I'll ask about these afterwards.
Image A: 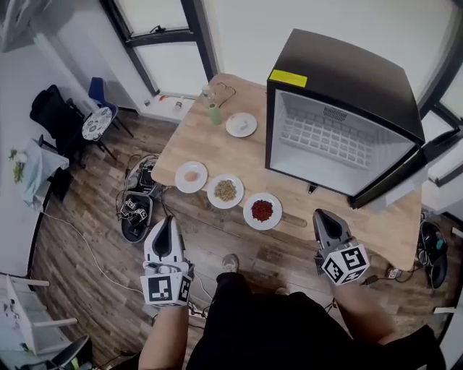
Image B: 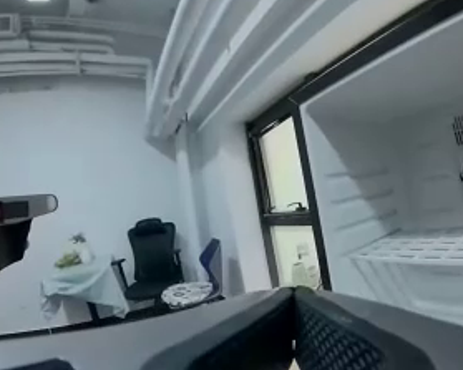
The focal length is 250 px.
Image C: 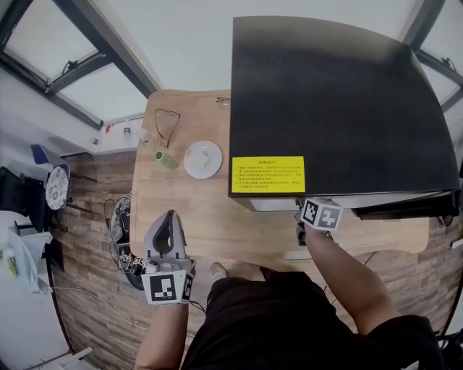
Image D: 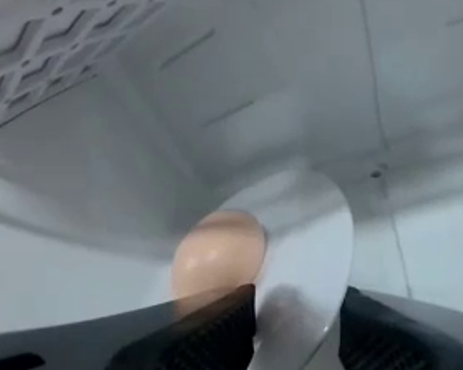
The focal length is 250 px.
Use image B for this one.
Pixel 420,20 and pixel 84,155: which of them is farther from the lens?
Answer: pixel 84,155
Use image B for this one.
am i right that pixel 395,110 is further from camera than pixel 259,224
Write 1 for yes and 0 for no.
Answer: 0
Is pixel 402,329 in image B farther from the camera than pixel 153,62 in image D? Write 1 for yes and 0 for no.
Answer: 0
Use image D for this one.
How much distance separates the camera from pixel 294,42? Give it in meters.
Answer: 0.15 meters
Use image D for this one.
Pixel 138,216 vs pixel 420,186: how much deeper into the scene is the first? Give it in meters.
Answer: 0.09 meters
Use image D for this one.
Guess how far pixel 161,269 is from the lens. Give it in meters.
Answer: 0.21 meters
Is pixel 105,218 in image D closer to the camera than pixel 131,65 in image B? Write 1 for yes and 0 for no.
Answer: 1
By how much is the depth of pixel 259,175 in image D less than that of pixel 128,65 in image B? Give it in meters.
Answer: 2.31 meters
